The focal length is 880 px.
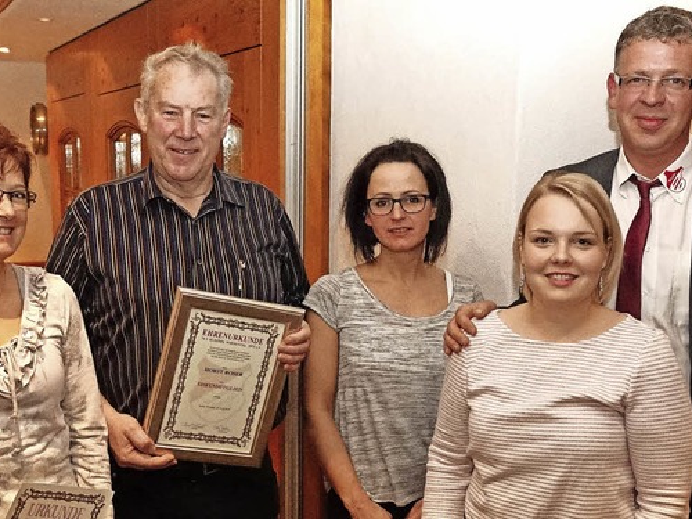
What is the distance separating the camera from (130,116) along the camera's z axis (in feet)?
14.9

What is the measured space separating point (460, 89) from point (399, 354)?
75 centimetres

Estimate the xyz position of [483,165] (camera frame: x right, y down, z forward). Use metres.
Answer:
(0.33, -0.23, 2.13)

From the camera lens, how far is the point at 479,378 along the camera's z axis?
5.08 ft

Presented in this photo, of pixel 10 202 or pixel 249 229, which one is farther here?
pixel 249 229

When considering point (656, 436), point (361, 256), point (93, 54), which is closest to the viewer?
point (656, 436)

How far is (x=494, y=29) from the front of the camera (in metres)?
2.06

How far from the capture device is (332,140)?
270cm

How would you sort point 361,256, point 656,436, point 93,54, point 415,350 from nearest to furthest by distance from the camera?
point 656,436
point 415,350
point 361,256
point 93,54

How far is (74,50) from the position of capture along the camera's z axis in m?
5.69

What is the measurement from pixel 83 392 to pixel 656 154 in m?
1.23

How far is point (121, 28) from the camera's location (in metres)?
4.72

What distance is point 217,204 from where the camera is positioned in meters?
1.91

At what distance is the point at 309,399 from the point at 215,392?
0.68ft

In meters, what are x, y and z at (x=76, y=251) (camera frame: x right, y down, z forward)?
(-0.55, -0.02, 1.80)

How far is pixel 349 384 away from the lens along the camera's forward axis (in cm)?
182

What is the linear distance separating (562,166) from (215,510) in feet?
3.61

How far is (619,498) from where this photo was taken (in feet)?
4.85

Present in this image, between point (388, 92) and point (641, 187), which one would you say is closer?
point (641, 187)

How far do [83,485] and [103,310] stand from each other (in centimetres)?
37

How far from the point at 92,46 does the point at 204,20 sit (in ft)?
6.38

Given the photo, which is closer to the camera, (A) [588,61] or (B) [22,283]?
(B) [22,283]

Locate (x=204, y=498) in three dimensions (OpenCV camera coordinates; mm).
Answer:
(-303, 512, 1880)
